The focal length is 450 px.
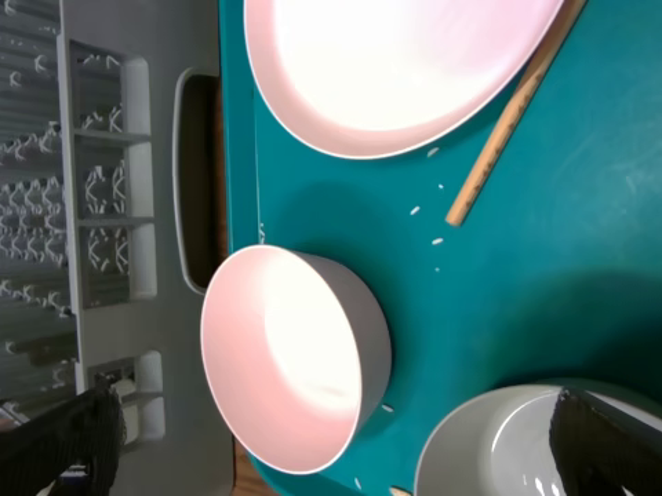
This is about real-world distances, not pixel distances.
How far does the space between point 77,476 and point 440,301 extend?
0.569 feet

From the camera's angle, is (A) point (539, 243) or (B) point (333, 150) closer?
(A) point (539, 243)

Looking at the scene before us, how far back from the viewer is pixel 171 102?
0.297m

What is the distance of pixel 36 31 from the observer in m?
0.359

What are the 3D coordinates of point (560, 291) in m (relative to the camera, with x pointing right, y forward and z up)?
(0.097, 0.187, -0.018)

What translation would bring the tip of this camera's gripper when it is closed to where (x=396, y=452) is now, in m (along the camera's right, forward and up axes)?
(0.035, 0.150, -0.078)

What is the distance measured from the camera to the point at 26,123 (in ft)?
1.549

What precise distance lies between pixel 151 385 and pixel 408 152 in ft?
0.734

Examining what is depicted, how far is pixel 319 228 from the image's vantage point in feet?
0.885

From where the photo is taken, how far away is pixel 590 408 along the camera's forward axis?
0.265 ft

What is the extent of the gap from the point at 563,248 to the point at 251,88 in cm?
21.6

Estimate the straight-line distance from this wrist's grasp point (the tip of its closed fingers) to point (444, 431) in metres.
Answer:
0.100

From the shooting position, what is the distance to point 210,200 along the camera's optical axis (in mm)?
333

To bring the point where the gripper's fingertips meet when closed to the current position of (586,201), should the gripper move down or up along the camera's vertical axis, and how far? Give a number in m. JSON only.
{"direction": "up", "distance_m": 0.053}

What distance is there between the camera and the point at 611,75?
17.1 centimetres

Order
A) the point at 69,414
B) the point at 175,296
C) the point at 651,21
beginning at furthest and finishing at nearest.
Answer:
the point at 175,296
the point at 651,21
the point at 69,414

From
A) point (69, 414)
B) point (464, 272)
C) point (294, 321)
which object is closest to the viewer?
point (69, 414)

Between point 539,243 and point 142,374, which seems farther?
point 142,374

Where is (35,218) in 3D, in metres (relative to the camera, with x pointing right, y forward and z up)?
(-0.333, 0.503, 0.034)

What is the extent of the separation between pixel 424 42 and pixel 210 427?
29.0 centimetres

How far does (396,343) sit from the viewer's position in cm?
24.0

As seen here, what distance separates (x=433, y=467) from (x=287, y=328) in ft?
0.426

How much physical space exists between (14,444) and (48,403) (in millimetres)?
394

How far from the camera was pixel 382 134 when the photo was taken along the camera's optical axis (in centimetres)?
23.1

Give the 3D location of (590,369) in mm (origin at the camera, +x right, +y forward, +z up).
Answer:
(107, 182, -50)

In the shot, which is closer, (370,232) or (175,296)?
(370,232)

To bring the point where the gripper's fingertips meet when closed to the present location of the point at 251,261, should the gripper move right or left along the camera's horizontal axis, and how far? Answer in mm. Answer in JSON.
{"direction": "left", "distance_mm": 45}
